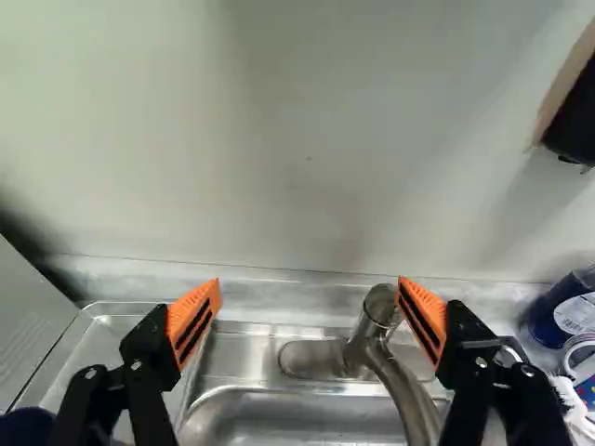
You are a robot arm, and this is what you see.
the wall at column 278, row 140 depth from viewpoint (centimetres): 24.3
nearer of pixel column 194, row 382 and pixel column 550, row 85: pixel column 550, row 85
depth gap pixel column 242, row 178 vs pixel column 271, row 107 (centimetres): 5.4
